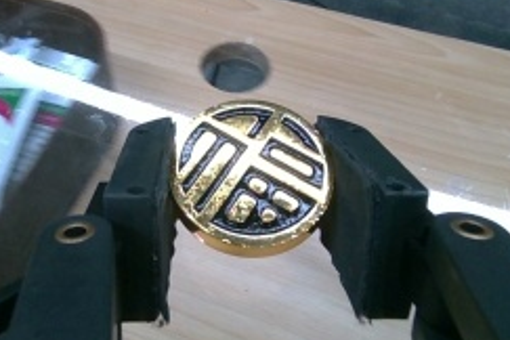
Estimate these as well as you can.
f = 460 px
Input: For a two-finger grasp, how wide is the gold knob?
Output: roughly 2.9 cm
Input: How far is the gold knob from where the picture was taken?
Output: roughly 8.6 cm
